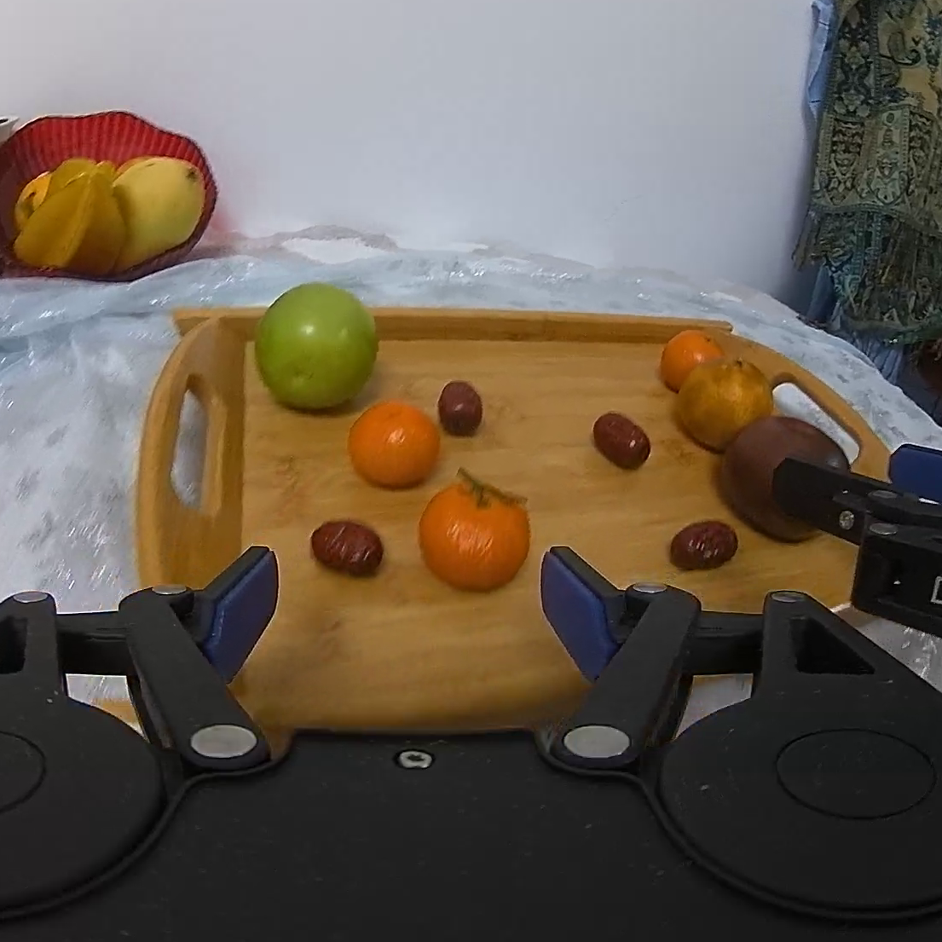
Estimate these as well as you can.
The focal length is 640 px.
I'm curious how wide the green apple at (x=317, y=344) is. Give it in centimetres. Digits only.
5.7
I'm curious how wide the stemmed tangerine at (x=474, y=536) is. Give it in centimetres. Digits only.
4.0
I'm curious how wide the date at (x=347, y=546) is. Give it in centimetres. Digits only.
2.6
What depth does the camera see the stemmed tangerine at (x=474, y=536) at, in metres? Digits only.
0.213
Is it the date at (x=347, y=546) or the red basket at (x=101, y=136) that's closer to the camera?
date
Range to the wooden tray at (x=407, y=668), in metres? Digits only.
0.194
